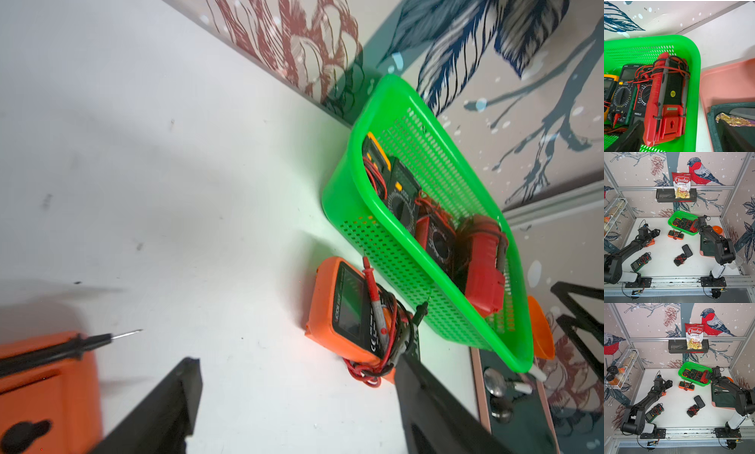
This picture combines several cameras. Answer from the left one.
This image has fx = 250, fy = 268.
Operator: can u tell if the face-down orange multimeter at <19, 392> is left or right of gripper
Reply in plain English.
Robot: With the gripper as reference, the face-down orange multimeter at <19, 392> sits to the left.
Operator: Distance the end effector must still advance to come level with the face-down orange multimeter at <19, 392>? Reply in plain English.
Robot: Looking down the gripper's axis, the fingertips are behind the face-down orange multimeter at <19, 392> by 1.0 centimetres.
